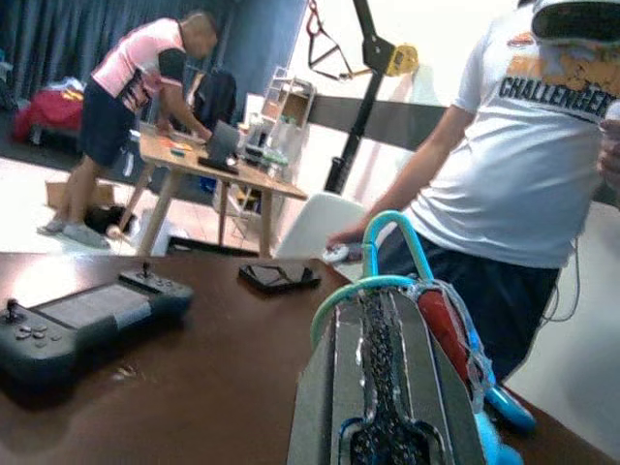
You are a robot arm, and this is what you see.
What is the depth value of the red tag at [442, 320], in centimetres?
10.3 cm or so.
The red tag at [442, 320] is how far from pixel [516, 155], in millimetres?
709 mm or so.
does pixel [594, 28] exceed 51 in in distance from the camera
No
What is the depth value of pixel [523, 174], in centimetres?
Around 70.3 cm.
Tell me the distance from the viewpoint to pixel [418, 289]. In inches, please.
That's 4.2 in.
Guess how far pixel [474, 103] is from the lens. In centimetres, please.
85.0 cm, roughly.
